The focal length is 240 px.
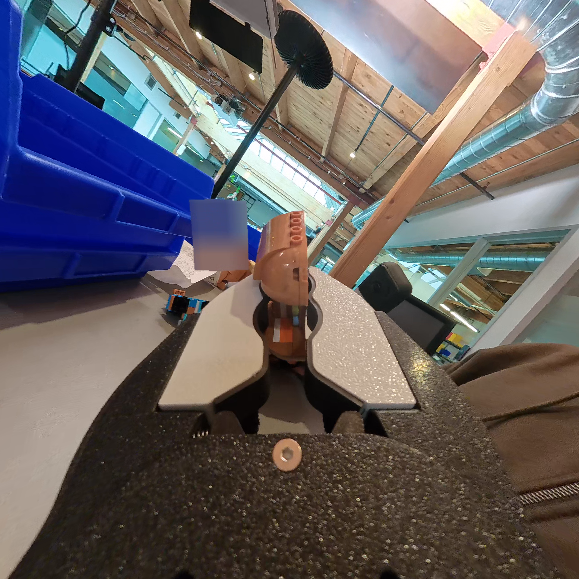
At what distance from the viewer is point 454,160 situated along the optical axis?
242.1cm

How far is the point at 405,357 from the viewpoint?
76 millimetres

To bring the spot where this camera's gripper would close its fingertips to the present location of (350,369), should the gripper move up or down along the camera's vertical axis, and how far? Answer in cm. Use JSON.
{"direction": "down", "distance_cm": 3.3}

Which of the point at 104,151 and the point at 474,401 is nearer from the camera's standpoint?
the point at 474,401

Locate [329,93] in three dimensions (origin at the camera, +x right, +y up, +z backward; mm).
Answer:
(658, 3243, -4029)

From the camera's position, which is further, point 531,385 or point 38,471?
point 531,385

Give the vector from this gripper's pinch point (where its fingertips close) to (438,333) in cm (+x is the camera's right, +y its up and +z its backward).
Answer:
(48.5, -15.3, -64.5)

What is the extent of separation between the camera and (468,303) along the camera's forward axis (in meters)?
4.681

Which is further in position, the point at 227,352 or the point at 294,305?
the point at 294,305

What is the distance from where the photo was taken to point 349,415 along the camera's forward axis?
0.198 feet

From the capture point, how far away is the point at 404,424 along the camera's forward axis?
59 mm

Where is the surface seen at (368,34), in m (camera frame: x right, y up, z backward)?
(0.548, 1.780, -1.696)

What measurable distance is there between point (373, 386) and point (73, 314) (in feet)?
0.746

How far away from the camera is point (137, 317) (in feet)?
0.768

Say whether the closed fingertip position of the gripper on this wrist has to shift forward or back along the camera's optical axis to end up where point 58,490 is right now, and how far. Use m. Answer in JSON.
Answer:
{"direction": "back", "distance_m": 0.041}

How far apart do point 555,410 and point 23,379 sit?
39.5 cm

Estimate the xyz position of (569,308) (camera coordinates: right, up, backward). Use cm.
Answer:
(191.1, -12.8, -165.6)

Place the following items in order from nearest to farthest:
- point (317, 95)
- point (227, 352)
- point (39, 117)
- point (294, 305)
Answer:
point (227, 352) → point (294, 305) → point (39, 117) → point (317, 95)

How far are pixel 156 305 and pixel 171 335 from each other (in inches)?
8.63

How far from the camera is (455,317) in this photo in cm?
482.7

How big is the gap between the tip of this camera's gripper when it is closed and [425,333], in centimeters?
81.4

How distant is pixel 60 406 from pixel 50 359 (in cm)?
3.6

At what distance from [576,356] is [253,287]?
36.8 centimetres

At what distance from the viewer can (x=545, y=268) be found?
6.124ft

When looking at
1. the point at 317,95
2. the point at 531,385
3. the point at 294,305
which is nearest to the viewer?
the point at 294,305

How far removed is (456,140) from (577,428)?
1.975 m

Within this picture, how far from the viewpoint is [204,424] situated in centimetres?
6.3
